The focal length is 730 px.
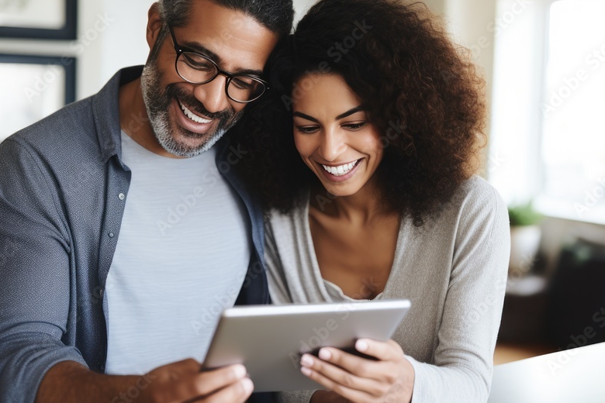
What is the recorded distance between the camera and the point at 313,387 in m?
1.45

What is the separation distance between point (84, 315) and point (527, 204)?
3.98 meters

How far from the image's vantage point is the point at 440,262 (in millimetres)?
1697

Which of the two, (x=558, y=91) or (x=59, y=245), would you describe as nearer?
(x=59, y=245)

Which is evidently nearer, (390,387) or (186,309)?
(390,387)

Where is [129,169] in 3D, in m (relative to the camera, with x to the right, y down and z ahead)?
(-0.40, -0.08, 1.70)

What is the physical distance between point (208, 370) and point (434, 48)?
1.01 m

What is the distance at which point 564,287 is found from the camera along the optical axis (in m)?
4.54

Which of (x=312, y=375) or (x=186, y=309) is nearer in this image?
(x=312, y=375)

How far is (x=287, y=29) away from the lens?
181 cm

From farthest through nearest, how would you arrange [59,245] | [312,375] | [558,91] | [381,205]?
[558,91]
[381,205]
[59,245]
[312,375]

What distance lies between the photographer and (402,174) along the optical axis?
1.81m

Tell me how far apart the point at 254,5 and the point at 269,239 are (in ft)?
1.99

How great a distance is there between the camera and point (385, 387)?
131 centimetres

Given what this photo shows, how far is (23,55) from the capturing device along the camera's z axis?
3.77 m

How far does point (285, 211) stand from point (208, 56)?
18.4 inches

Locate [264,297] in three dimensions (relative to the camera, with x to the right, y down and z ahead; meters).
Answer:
(-0.10, 0.25, 1.90)

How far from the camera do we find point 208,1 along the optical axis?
167cm

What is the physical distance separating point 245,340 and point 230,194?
83 centimetres

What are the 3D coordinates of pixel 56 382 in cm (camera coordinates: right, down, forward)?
(-44, 33, 130)

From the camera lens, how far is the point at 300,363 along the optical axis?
1.29 metres

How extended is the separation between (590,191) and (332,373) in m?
4.53

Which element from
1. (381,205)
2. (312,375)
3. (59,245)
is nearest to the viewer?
(312,375)
